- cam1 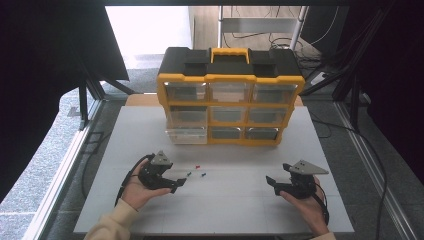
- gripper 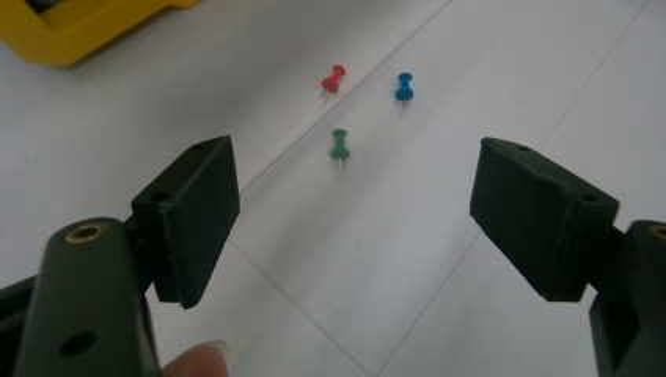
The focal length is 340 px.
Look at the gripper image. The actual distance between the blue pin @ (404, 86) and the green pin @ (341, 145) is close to 2in.
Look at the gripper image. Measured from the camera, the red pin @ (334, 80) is 7in away.
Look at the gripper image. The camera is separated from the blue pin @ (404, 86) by 7in.
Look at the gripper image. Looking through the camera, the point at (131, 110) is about 6in away.
